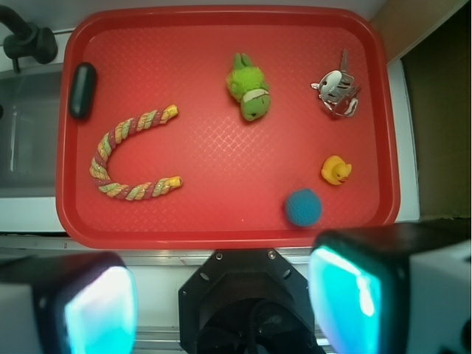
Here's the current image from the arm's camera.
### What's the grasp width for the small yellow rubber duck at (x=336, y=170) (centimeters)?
3.2 centimeters

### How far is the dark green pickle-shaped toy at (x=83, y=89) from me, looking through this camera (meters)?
The dark green pickle-shaped toy at (x=83, y=89) sits about 0.283 meters away.

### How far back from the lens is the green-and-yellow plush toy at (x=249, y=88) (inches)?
It's roughly 10.7 inches from the lens.

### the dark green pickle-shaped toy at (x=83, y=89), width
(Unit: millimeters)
About 27 millimeters, judging by the image.

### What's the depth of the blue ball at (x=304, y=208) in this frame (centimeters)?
Roughly 27.0 centimeters.

